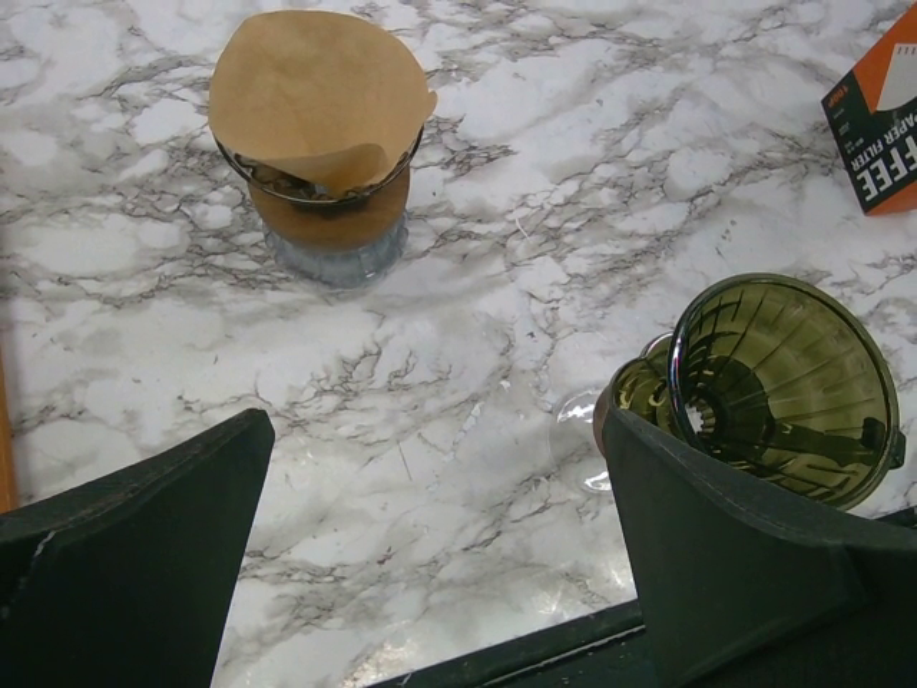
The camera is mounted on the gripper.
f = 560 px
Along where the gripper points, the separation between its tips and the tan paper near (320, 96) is 0.231 m.
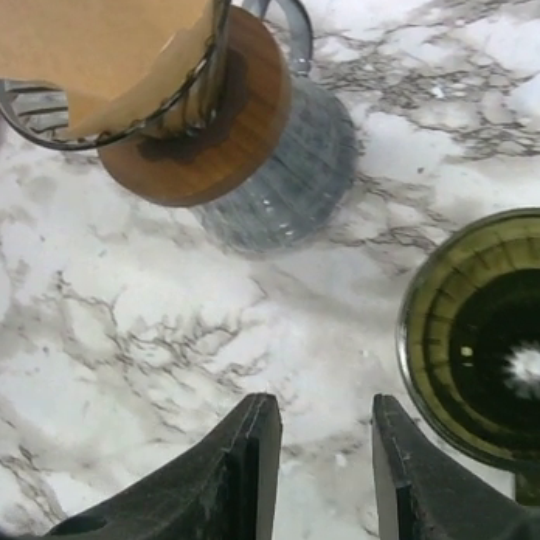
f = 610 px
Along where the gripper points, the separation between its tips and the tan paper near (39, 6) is 0.175 m.
